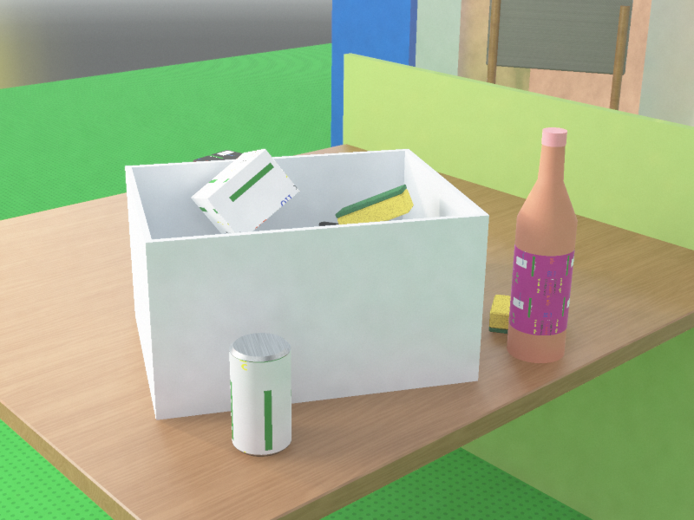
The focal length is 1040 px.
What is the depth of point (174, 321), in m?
1.16
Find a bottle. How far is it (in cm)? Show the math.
Pixel: (543, 260)
Endpoints: (532, 362), (556, 128)
Apparent span = √((556 − 532)² + (362 − 128)²) = 235 px
Physical span ≈ 30.6 cm
Depth = focal length × physical span / apparent span = 1040 × 30.6 / 235 = 135.4 cm
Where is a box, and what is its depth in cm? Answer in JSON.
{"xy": [245, 193], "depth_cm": 126.2}
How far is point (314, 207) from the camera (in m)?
1.47
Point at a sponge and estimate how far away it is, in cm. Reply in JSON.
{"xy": [377, 207], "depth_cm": 131.9}
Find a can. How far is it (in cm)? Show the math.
Pixel: (260, 393)
Endpoints: (259, 333), (263, 456)
Apparent span = √((263 − 259)² + (456 − 333)²) = 123 px
Physical span ≈ 13.4 cm
Depth = focal length × physical span / apparent span = 1040 × 13.4 / 123 = 113.3 cm
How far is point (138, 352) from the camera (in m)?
1.36
